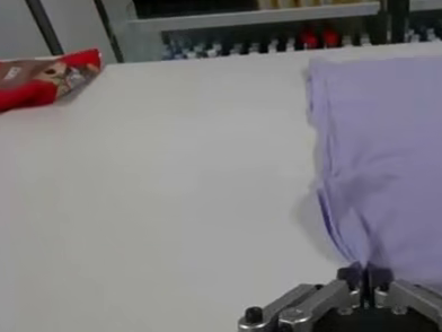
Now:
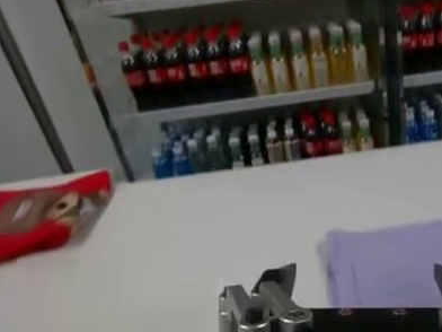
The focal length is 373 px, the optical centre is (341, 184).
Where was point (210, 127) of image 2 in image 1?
[211, 42]
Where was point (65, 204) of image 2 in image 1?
[54, 71]
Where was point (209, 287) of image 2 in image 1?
[181, 136]
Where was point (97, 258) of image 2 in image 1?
[81, 113]
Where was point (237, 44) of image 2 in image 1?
out of view
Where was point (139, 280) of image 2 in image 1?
[117, 130]
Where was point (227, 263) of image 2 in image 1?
[201, 121]
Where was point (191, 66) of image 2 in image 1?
out of view
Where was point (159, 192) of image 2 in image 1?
[146, 70]
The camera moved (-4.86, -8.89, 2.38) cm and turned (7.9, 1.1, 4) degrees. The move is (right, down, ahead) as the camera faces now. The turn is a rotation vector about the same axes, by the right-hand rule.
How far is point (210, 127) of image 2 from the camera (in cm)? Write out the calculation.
In image 1: (211, 42)
Lens distortion: small
Corrected for the turn = (211, 42) rotated by (-7.9, -1.1, -4) degrees = (201, 107)
Disparity in y = 107 − 127 = -20 px
Pixels from centre = 107 − 184 = -77 px
Depth = (focal length × move down − pixels from centre × move ahead) / disparity = (373 × (-8.89) − (-77) × 2.38) / (-20) = (-3315.97 − (-183.26)) / (-20) = -3132.71 / (-20) = 156.6 cm
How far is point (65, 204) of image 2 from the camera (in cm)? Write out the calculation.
In image 1: (54, 71)
Lens distortion: too large to triangulate
Depth by eye ≈ 52.5 cm
